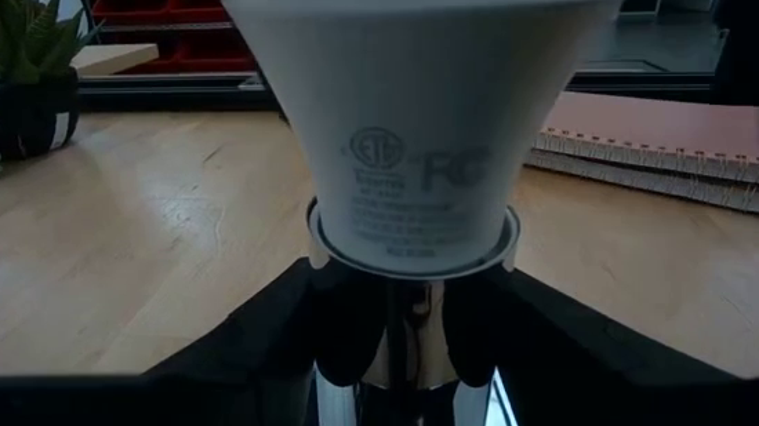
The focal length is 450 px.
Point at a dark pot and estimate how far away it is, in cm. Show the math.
Position in the image: (35, 116)
Opposite edges: (29, 85), (45, 152)
Size in the image = √((45 − 29)² + (152 − 85)²) = 69 px
True size ≈ 5.2 cm
Depth = focal length × true size / size in the image = 450 × 5.2 / 69 = 33.9 cm
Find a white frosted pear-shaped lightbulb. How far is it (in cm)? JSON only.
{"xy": [416, 42], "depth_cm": 5.1}
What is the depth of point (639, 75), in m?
0.414
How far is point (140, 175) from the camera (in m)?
0.298
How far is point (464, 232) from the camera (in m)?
0.074
